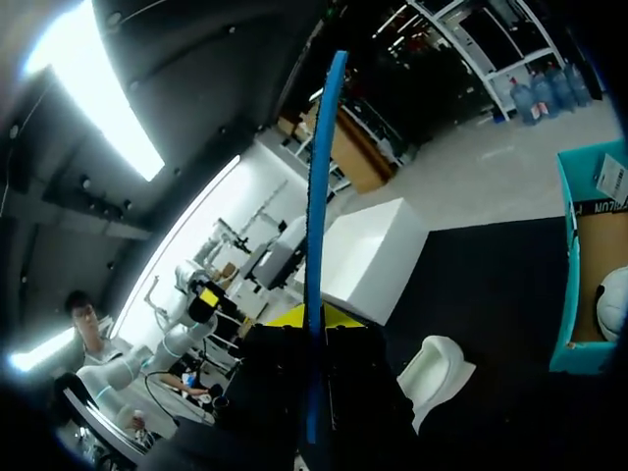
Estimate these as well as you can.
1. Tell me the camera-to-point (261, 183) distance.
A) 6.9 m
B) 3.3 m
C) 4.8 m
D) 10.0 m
C)
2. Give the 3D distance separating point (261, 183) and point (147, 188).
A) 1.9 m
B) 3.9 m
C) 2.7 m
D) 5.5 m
C)
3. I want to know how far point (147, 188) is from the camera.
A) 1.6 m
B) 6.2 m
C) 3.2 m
C)
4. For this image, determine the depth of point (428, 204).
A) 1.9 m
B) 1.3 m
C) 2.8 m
A)
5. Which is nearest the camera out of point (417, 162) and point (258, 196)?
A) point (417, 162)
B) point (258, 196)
A)
